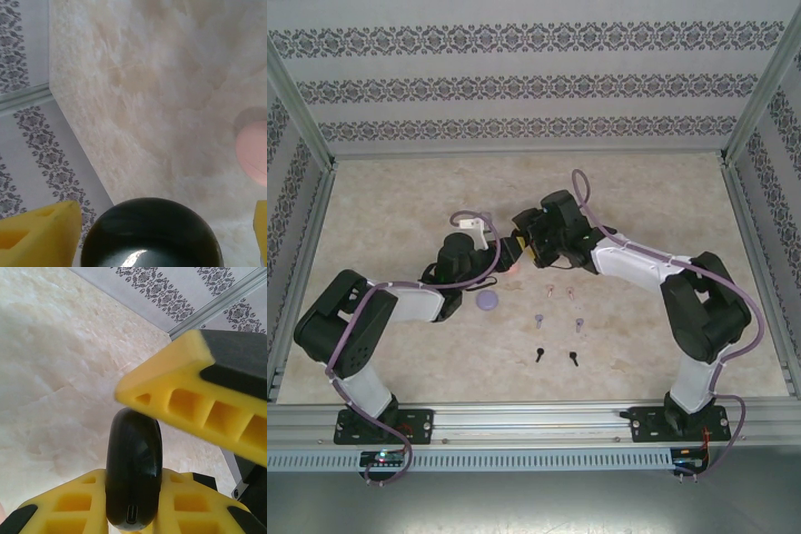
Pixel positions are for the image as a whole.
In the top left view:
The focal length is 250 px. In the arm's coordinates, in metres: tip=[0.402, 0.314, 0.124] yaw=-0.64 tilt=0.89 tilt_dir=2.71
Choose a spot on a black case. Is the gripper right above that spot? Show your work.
Black case: pixel (152, 233)
Spot straight below the gripper: (168, 212)
Offset right in the image ≈ 0.009 m, after correcting for the viewing angle (in raw pixels, the point is left of the landing spot)
Offset up in the image ≈ 0.013 m, after correcting for the viewing angle (in raw pixels, the point is below the landing spot)
Image right, in the arm's axes = (cos(yaw), sin(yaw)) = (cos(-0.64), sin(-0.64)) = (0.802, -0.597)
Image up, in the arm's axes = (-sin(yaw), cos(yaw)) = (0.597, 0.802)
Move = offset right * image right + offset up * image up = 0.009 * (0.802, -0.597) + 0.013 * (0.597, 0.802) = (0.015, 0.005) m
New position = tip + move = (0.402, 0.314) + (0.015, 0.005) = (0.417, 0.319) m
Length of the move = sqrt(0.015^2 + 0.005^2) = 0.016 m
Lined up (within 0.02 m)? 0.016 < 0.02, so yes
